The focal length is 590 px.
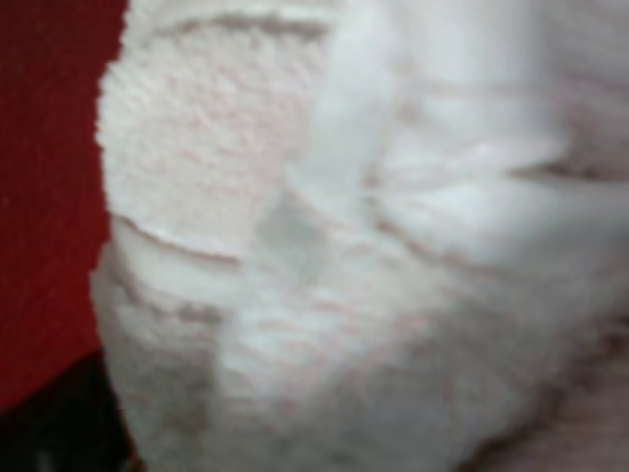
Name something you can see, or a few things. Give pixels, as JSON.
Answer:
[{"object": "plush", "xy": [372, 245]}]

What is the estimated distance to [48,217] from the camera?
0.14 meters

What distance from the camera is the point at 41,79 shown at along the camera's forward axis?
0.12 m

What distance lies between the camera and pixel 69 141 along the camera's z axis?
127 millimetres

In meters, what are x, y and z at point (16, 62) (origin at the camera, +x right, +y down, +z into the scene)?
(-0.059, -0.036, 0.120)

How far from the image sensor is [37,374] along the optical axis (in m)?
0.16

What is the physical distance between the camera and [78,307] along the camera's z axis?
0.15 metres

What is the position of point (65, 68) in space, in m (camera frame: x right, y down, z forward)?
(-0.050, -0.034, 0.120)

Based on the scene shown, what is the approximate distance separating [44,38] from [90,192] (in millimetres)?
32

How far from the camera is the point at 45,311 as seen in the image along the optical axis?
5.83 inches

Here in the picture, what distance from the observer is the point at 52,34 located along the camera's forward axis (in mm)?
117

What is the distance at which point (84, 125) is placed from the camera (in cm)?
12.5

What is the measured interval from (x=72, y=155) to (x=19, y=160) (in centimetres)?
1.2
